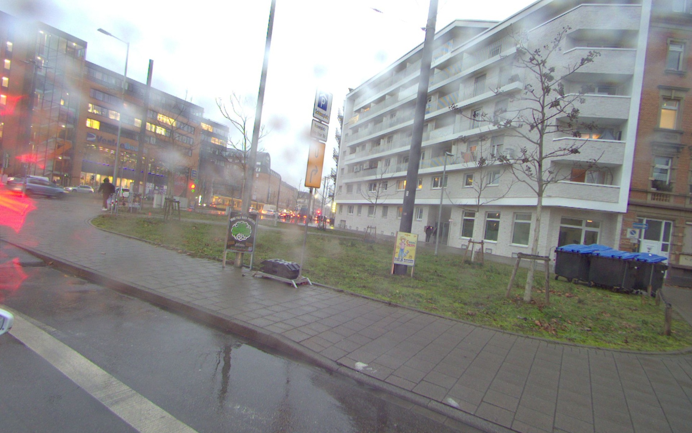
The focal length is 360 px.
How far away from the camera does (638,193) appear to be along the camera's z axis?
22701 millimetres

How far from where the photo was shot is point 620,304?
395 inches

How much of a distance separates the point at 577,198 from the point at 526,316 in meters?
20.1

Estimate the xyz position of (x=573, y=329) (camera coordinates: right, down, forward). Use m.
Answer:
(4.01, 1.77, 6.29)

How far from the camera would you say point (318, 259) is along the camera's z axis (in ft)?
38.2

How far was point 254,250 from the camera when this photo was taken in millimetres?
8279

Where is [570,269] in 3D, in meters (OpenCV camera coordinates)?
(8.78, 1.62, 14.00)

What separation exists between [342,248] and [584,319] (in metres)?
10.4

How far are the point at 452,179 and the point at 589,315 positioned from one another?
2677cm

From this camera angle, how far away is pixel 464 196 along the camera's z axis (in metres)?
31.4

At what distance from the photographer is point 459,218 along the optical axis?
32405mm

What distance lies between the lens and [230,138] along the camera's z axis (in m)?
12.2

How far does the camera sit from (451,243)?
33.1 meters

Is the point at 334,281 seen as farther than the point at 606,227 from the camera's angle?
No

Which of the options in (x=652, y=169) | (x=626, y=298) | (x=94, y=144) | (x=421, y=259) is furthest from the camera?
(x=94, y=144)

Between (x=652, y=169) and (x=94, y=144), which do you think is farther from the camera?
(x=94, y=144)

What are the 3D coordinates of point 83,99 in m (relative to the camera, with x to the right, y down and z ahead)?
(-56.47, -25.96, 75.91)

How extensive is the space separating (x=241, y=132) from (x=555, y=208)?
2164cm

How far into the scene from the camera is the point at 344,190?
5651 centimetres

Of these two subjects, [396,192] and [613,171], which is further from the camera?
[396,192]

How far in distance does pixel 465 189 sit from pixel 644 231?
12658mm

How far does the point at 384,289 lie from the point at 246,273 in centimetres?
307

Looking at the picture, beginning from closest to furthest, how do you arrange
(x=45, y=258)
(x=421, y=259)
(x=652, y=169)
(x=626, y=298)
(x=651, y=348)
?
(x=651, y=348) → (x=45, y=258) → (x=626, y=298) → (x=421, y=259) → (x=652, y=169)
